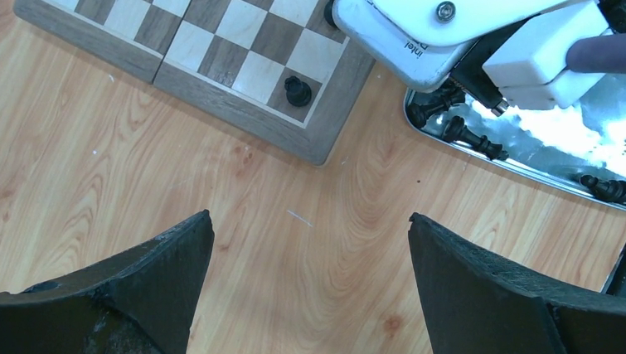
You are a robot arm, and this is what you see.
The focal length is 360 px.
Operator: what depth is point <554, 317> at
Robot: About 6.1 centimetres
Operator: what depth is point <21, 221> at
Robot: About 31.1 centimetres
Operator: what depth is point <352, 128> at
Robot: About 27.2 centimetres
Operator: what depth is point <348, 78> at
Robot: About 24.9 centimetres
Operator: what depth is point <618, 165> at
Robot: About 24.3 centimetres
Operator: what depth is point <409, 351> at
Robot: About 26.0 centimetres
Operator: the depth at point <274, 80>?
Robot: About 25.6 centimetres
Operator: How far is point <554, 317> located from point <274, 80>?
Robot: About 22.7 centimetres
